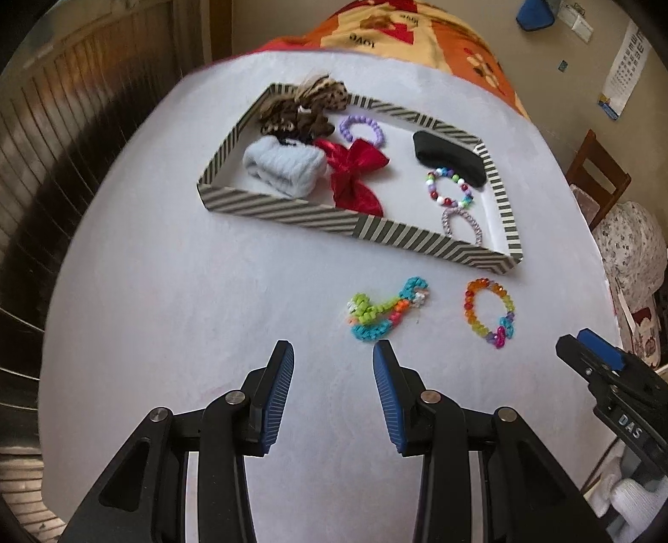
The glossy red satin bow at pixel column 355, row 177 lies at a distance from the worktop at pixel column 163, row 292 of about 213 millimetres.
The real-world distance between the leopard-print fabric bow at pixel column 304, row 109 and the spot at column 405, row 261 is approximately 242 millimetres.
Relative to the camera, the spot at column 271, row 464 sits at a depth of 149 millimetres.
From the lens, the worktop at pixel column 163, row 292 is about 190 millimetres away.
